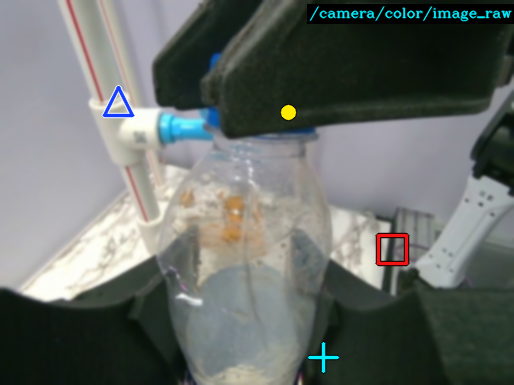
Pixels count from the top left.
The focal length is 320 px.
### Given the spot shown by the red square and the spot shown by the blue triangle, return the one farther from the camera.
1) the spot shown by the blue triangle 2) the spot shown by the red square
2)

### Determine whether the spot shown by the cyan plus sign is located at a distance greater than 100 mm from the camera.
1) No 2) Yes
1)

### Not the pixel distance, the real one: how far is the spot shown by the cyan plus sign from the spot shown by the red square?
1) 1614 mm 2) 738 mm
2)

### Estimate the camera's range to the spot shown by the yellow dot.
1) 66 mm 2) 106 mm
1)

